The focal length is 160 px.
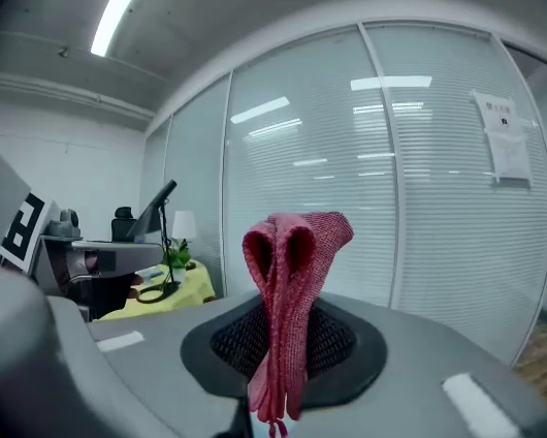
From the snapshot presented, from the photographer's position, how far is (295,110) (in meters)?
0.834

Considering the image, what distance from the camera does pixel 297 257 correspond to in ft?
0.274

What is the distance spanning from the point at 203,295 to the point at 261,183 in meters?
0.747

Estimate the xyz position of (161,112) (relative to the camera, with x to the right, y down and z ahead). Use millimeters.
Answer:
(-1801, -1630, 1871)

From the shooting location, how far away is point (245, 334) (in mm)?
67

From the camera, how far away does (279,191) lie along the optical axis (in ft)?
3.034

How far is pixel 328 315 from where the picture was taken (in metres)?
0.067

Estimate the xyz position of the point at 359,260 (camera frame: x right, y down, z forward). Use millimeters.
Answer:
(440, 222, 726)

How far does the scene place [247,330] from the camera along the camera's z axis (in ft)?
0.227

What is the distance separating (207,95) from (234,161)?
0.923 metres

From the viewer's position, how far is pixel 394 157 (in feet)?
1.961

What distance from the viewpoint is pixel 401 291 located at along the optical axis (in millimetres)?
614

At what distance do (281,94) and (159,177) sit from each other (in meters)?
1.827

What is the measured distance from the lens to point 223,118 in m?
1.137

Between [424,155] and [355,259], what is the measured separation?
25.16 inches

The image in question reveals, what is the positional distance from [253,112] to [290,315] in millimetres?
1243

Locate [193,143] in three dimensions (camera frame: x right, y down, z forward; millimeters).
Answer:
(-797, -729, 1354)

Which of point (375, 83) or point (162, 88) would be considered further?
point (162, 88)

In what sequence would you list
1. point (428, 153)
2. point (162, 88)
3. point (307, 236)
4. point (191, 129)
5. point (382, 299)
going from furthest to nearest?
point (162, 88) → point (191, 129) → point (382, 299) → point (428, 153) → point (307, 236)

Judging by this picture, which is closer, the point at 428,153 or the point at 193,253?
the point at 428,153

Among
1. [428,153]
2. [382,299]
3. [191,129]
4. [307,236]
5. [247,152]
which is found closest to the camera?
[307,236]

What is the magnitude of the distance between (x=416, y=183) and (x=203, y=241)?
4.983 ft

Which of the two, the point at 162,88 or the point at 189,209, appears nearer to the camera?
the point at 189,209
